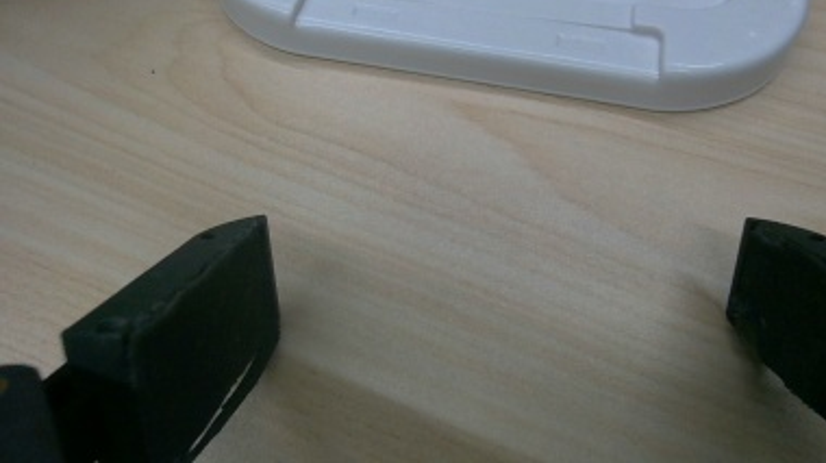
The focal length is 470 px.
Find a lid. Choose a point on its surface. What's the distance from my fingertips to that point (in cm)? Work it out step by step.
Where the fingertips would meet: at (497, 229), depth ≈ 11.2 cm
Lid: at (522, 7), depth ≈ 13.0 cm
Ahead = object depth - fingertip depth = 13.0 - 11.2 = 1.8 cm
Right of the fingertips ≈ 0.8 cm
Down from the fingertips ≈ -6.0 cm
Total distance = √(ahead² + right² + down²) = √(1.8² + 0.8² + (-6.0)²) = 6.3 cm
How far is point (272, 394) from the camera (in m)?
0.089
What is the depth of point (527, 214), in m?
0.107
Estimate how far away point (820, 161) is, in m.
0.114
